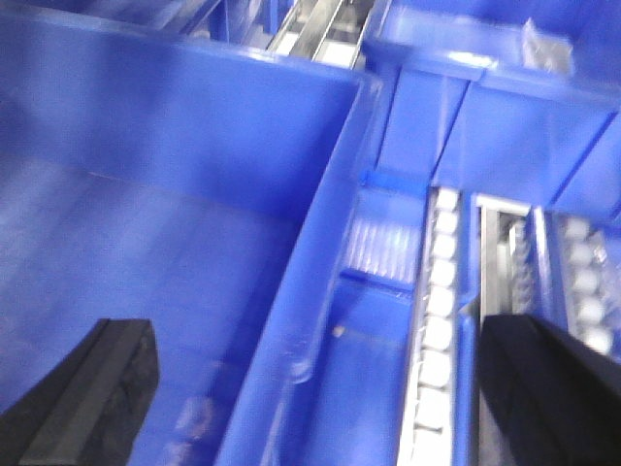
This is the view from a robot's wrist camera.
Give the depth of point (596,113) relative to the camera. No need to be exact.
Roughly 18 inches from the viewpoint.

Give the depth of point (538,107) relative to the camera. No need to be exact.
Roughly 18 inches from the viewpoint.

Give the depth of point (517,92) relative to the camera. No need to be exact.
Roughly 18 inches from the viewpoint.

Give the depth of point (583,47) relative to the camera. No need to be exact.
Roughly 29 inches from the viewpoint.

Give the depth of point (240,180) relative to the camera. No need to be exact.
Roughly 18 inches from the viewpoint.

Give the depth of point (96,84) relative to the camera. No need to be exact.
Roughly 16 inches from the viewpoint.

